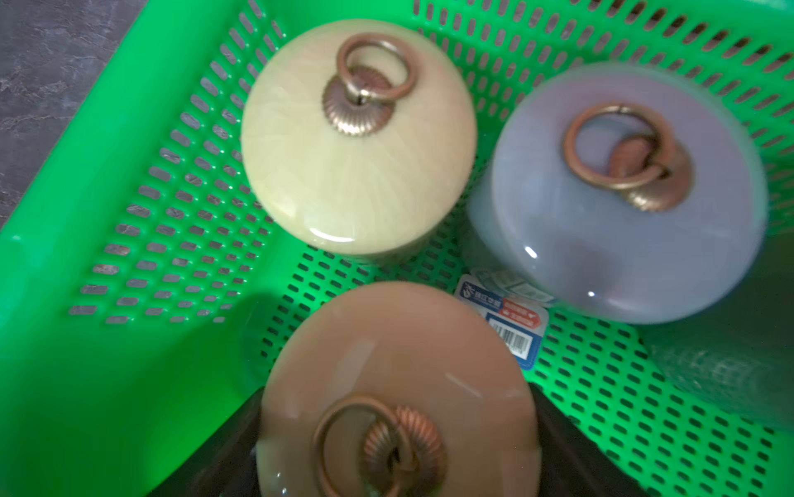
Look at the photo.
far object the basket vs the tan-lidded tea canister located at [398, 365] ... basket
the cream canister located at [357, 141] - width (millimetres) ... 76
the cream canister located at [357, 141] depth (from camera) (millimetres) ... 82
